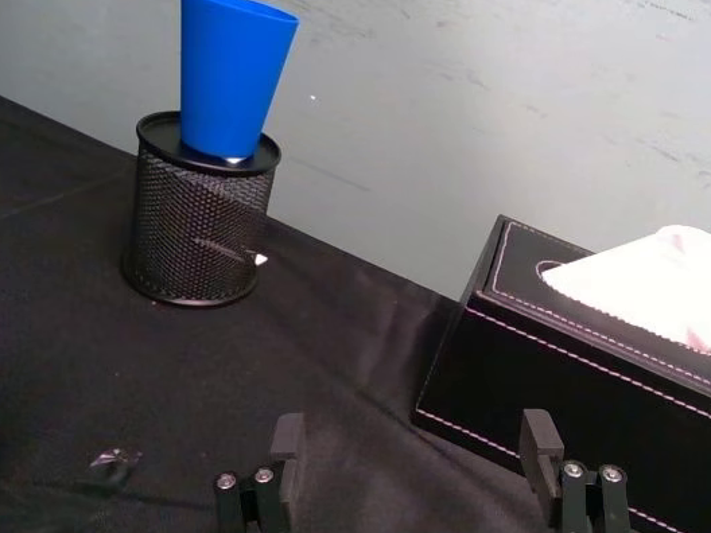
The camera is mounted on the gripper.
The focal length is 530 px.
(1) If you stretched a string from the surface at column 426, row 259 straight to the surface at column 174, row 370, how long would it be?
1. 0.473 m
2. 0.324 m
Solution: 1. 0.473 m
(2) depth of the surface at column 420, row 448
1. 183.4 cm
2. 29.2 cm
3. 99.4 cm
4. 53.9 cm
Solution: 2. 29.2 cm
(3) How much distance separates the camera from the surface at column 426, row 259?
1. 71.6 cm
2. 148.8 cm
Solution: 1. 71.6 cm
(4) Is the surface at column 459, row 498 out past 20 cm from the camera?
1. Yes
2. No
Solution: 1. Yes
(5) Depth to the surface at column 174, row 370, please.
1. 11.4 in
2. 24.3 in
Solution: 1. 11.4 in
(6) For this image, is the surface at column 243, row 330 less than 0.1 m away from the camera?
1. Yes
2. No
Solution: 2. No
